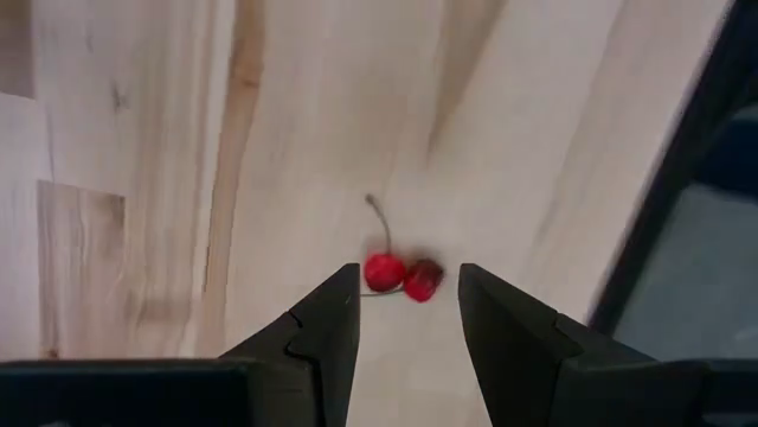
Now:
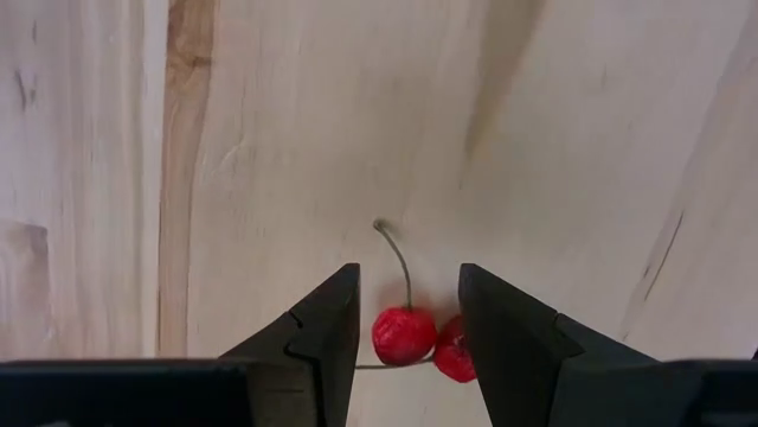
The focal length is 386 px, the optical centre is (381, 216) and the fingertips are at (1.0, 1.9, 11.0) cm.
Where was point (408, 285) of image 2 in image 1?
[388, 241]
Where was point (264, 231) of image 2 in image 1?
[289, 203]
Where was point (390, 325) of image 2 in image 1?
[375, 266]
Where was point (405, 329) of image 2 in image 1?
[385, 268]
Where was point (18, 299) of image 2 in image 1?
[97, 249]
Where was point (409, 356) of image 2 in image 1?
[387, 285]
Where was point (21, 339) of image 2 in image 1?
[98, 278]
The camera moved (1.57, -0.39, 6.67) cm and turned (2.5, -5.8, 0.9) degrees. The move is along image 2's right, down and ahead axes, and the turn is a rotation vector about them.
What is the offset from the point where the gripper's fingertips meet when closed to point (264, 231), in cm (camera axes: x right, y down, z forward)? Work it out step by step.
In image 1: (289, 203)
Lens distortion: small
With the camera's turn undone = (289, 203) rotated by (-2.5, 5.8, -0.9) degrees = (329, 221)
Parallax in x = 329 − 264 = 65 px
Pixels from centre = 329 − 381 = -52 px
Depth = (focal length × move right − pixels from centre × move ahead) ÷ parallax = (386 × 1.57 − (-52) × 6.67) ÷ 65 = (606.02 − (-346.84)) ÷ 65 = 952.86 ÷ 65 = 14.7 cm
Right of the camera = (x − centre x) × depth ÷ focal length = (264 − 381) × 14.7 ÷ 386 = -4.5 cm
Down from the camera = (y − centre y) × depth ÷ focal length = (231 − 216) × 14.7 ÷ 386 = 0.6 cm
Offset = (right, down, depth) − fingertips = (-4.5, 0.6, 14.7) − (1.0, 1.9, 11.0) = (-5.5, -1.3, 3.7) cm
Between the fingers? no
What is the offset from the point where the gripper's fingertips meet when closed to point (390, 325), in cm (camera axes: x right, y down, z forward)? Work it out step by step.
In image 1: (375, 266)
Lens distortion: small
With the camera's turn undone = (375, 266) rotated by (-2.5, 5.8, -0.9) degrees = (415, 283)
Parallax in y = 283 − 325 = -42 px
Pixels from centre = 283 − 216 = 67 px
Depth = (focal length × move down − pixels from centre × move ahead) ÷ parallax = (386 × (-0.39) − 67 × 6.67) ÷ (-42) = (-150.54 − 446.89) ÷ (-42) = -597.43 ÷ (-42) = 14.2 cm
Right of the camera = (x − centre x) × depth ÷ focal length = (390 − 381) × 14.2 ÷ 386 = 0.3 cm
Down from the camera = (y − centre y) × depth ÷ focal length = (325 − 216) × 14.2 ÷ 386 = 4.0 cm
Offset = (right, down, depth) − fingertips = (0.3, 4.0, 14.2) − (1.0, 1.9, 11.0) = (-0.7, 2.1, 3.2) cm
Between the fingers? no
